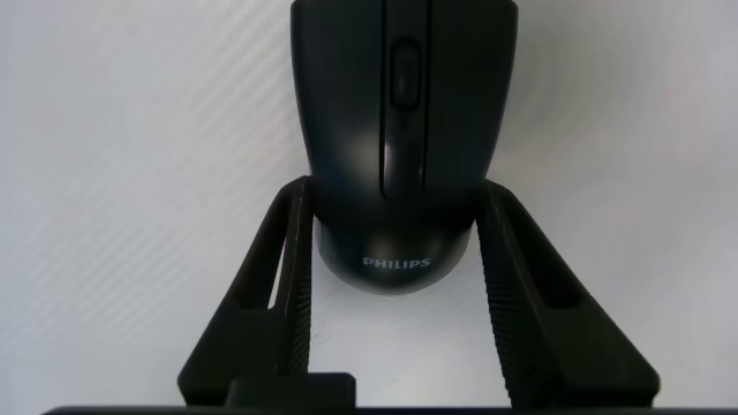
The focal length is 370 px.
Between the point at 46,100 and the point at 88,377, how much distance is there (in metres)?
0.152

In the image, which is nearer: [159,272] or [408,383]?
[159,272]

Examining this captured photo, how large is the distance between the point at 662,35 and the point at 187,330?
0.726 ft

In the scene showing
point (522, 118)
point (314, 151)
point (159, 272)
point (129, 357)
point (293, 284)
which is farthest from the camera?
point (129, 357)

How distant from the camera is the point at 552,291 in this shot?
8.5cm

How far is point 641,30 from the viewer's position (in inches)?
4.50

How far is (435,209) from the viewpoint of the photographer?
0.345ft

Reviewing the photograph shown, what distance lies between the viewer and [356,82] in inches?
3.58

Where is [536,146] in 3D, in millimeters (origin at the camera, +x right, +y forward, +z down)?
(63, 133, -21)

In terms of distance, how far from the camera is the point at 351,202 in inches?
4.12

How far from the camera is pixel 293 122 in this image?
130 mm

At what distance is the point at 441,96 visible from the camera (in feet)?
0.303

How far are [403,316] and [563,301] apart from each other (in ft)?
0.327

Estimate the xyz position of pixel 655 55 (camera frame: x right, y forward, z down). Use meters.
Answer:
(0.094, 0.118, -0.048)

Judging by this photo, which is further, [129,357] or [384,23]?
[129,357]

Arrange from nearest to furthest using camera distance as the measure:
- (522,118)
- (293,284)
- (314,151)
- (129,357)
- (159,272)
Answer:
(293,284) < (314,151) < (522,118) < (159,272) < (129,357)

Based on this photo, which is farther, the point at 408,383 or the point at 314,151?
the point at 408,383

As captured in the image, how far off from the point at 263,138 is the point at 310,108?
4.0 centimetres

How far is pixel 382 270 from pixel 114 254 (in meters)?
0.121

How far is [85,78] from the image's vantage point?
0.404 feet

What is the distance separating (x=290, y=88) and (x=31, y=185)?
110 millimetres

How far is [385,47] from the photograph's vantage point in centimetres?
8.7

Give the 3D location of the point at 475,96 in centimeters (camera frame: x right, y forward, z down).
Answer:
(2.9, 9.4, -2.8)
